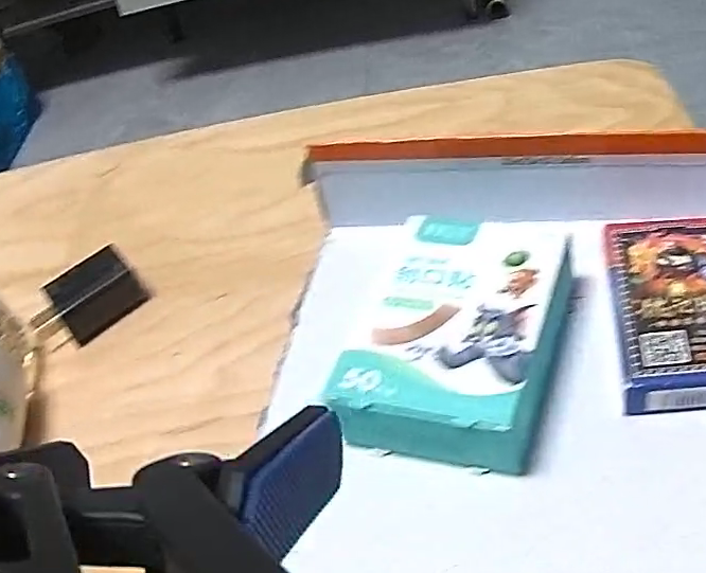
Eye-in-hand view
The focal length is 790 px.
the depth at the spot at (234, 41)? About 1.52 m
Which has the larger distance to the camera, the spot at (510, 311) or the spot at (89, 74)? The spot at (89, 74)
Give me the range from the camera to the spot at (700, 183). About 0.32 m
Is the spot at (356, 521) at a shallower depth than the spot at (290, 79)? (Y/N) Y
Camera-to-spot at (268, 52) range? About 1.45 m
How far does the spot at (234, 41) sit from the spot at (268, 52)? About 0.11 m
